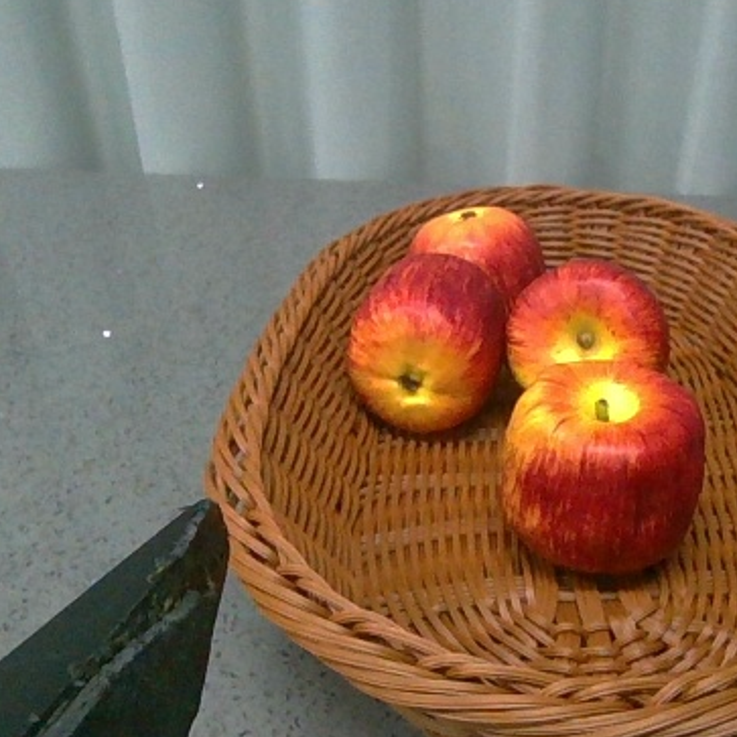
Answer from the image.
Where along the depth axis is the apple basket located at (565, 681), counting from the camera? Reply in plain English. It's 18.0cm away.
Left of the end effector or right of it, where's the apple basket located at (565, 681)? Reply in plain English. Right, as far as I can tell.
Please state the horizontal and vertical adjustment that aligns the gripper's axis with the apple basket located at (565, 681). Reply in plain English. Go 1.0cm to the right and 8.6cm down.
